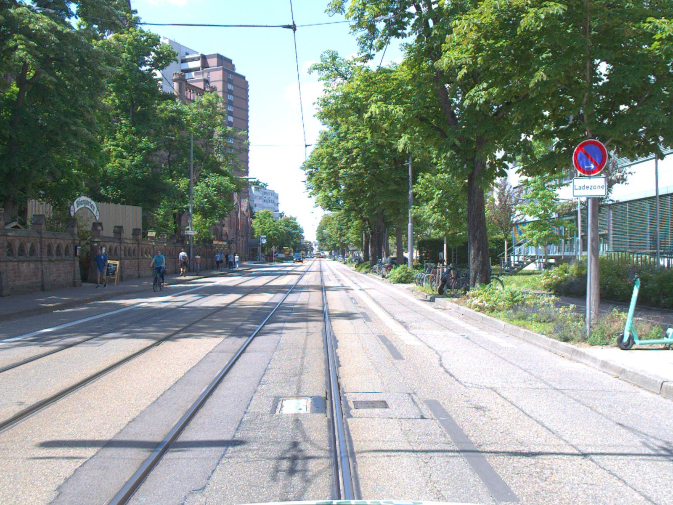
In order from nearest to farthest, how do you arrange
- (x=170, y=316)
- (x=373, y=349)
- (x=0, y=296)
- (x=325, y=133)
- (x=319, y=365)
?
(x=319, y=365), (x=373, y=349), (x=170, y=316), (x=0, y=296), (x=325, y=133)

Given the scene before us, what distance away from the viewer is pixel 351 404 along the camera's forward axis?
7093 millimetres

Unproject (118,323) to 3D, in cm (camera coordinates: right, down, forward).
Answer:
(-509, 159, 1584)

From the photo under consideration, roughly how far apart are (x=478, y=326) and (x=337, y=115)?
11.2 metres

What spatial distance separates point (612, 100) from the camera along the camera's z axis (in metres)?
13.0

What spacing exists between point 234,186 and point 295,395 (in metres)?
55.0

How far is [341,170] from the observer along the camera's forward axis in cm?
4227

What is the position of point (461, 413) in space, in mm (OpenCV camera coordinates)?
(1267, 1546, 6881)

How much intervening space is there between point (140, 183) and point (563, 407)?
45.3 m

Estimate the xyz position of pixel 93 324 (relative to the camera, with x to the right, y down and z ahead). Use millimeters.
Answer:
(-5687, 1599, 15863)

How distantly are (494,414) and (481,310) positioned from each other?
11.9m

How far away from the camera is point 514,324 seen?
15.3 m

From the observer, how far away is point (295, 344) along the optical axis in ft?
38.8

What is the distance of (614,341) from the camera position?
11.6 m

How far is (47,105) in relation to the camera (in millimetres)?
30417

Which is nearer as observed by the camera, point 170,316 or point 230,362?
point 230,362

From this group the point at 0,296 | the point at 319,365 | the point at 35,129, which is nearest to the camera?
the point at 319,365

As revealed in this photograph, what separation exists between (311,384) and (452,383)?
178cm

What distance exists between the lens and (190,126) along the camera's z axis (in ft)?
212

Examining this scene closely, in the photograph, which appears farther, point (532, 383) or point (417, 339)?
point (417, 339)

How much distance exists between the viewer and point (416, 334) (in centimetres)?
1375

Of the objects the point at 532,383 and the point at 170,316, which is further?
the point at 170,316

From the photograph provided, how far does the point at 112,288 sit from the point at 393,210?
59.8 feet
